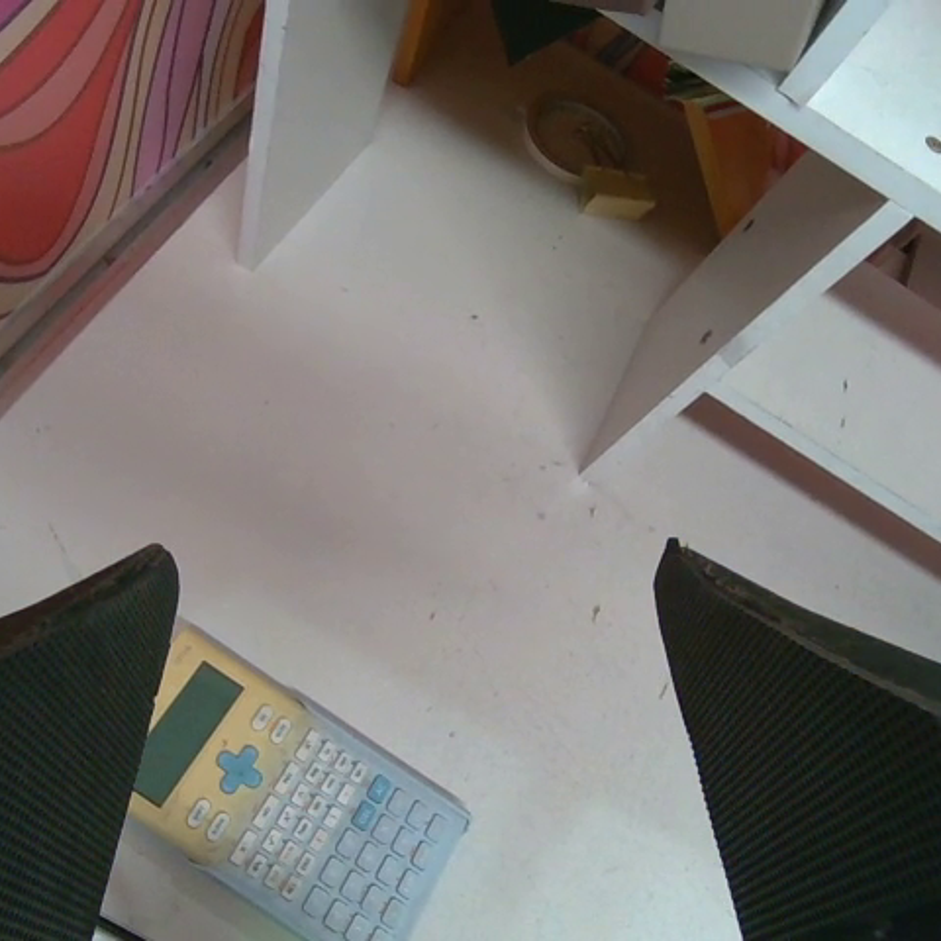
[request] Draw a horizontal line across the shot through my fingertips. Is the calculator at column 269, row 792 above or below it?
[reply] below
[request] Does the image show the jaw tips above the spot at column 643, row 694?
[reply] yes
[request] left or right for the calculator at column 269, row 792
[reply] left
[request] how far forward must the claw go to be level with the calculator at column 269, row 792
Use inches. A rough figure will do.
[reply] 1 inch
